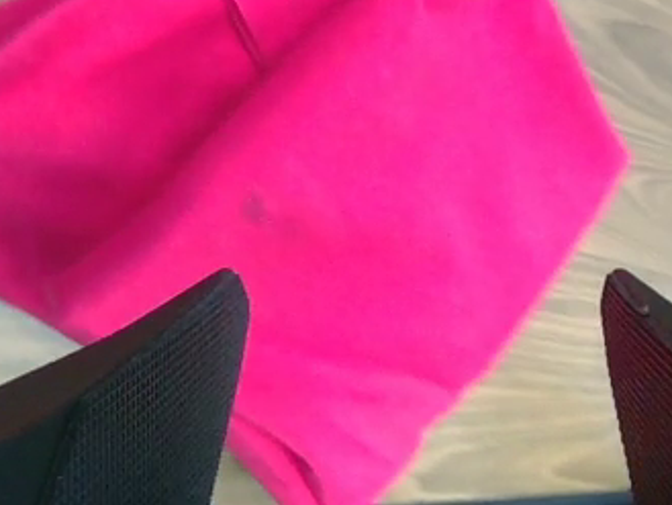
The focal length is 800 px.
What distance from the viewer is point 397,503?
0.39 meters

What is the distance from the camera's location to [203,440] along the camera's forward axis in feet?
0.43

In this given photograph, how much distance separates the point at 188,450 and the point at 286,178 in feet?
0.54

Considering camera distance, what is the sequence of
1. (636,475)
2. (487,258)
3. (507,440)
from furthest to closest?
1. (507,440)
2. (487,258)
3. (636,475)

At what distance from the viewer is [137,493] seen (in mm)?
107

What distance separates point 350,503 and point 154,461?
219 millimetres

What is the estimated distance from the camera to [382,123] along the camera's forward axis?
11.80 inches

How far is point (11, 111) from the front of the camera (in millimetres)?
230

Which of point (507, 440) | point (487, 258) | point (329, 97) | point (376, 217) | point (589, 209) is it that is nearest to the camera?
point (329, 97)

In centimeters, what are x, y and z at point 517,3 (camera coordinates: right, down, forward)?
(7.5, -10.3, 31.8)

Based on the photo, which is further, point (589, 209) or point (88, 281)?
point (589, 209)

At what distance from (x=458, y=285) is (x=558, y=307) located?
9.2cm

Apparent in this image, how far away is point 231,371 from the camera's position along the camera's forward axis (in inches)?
5.75

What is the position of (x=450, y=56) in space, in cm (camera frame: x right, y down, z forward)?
(4.5, -7.7, 30.6)

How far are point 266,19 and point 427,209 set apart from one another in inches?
4.07

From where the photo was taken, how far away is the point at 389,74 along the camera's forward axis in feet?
0.96

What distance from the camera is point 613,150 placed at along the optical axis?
0.38 meters

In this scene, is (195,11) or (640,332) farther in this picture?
(195,11)

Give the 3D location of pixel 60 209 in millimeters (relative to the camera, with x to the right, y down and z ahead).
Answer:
(-80, -13, 248)

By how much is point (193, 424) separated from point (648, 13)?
1.083ft

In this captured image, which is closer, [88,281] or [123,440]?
[123,440]

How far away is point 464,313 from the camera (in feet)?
1.13

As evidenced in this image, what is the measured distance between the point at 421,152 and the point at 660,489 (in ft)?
0.72
